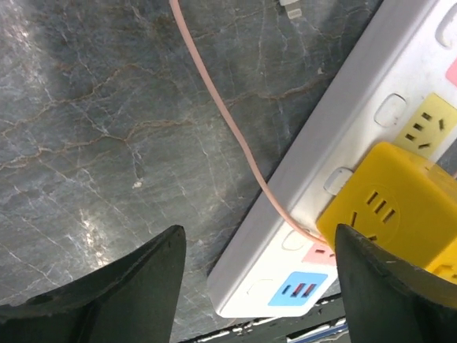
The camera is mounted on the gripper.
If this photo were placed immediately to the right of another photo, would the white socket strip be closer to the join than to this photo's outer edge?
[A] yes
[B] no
B
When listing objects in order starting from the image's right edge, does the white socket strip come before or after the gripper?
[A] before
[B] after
A
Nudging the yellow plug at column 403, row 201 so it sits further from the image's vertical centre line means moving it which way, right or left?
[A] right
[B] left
A
